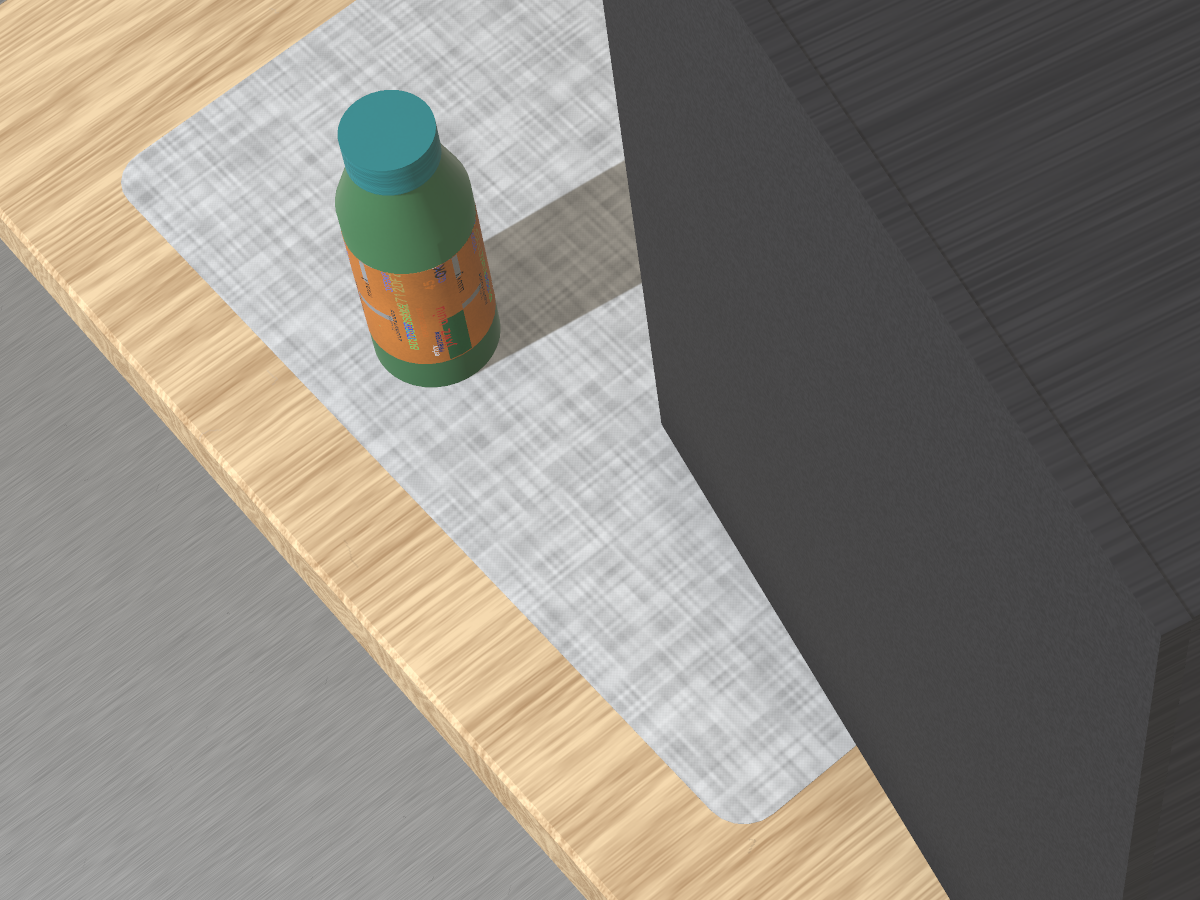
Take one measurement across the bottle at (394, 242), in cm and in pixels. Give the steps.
Real size ≈ 4.2 cm
Endpoints: (348, 254), (478, 222)
Size in the image = sqrt((478 - 348)^2 + (254 - 222)^2) = 134 px
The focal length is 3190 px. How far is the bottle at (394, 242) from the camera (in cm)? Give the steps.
Distance = focal length * real size / size in the image = 3190 * 4.2 / 134 = 100.0 cm
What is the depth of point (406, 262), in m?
0.985
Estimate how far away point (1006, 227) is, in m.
0.688
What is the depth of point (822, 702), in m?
0.981
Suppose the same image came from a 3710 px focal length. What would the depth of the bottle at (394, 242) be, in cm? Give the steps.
Distance = focal length * real size / size in the image = 3710 * 4.2 / 134 = 116.3 cm
